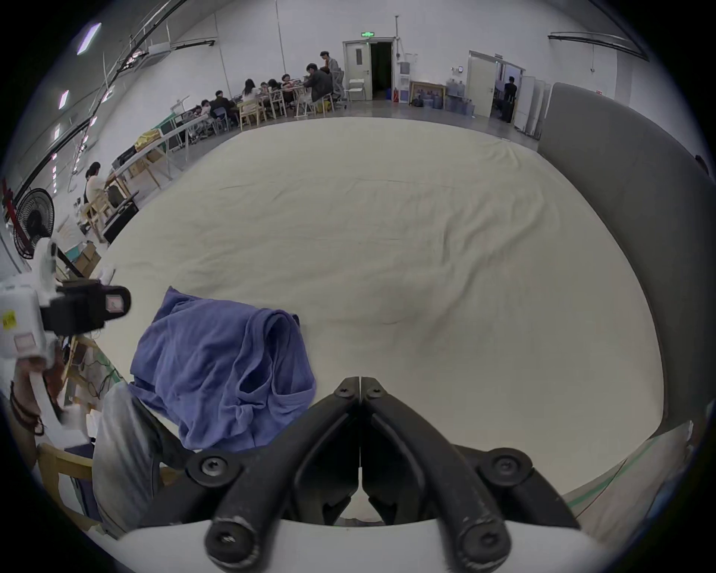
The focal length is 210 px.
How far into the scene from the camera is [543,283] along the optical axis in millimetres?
274

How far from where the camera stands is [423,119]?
3.138 metres

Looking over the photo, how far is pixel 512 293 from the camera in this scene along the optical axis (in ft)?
0.878

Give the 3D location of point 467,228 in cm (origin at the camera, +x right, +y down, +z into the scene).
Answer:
(20.2, -10.7, 35.0)

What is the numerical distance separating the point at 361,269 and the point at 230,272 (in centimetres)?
22.2

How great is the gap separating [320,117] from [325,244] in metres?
4.513

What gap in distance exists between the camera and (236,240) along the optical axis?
364 mm

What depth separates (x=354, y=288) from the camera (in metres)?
0.286

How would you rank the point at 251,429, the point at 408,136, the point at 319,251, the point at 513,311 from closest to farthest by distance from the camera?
the point at 251,429 < the point at 513,311 < the point at 319,251 < the point at 408,136

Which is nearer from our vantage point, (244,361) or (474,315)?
(244,361)

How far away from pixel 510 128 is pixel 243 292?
6962 mm

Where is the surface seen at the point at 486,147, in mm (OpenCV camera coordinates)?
(561, -605, 679)

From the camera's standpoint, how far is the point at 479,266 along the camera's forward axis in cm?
29.9

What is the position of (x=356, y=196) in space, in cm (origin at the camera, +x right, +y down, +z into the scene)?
(-0.3, -19.2, 42.3)

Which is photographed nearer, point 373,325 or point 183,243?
point 373,325

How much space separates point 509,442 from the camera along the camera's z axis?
0.155 metres

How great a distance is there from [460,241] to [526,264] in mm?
134

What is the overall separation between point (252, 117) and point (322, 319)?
605.8 centimetres

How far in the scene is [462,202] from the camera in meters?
0.402

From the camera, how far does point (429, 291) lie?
0.909 feet

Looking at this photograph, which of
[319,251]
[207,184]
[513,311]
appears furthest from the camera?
[207,184]

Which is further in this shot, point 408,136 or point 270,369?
point 408,136

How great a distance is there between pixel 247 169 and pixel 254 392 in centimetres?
69.2
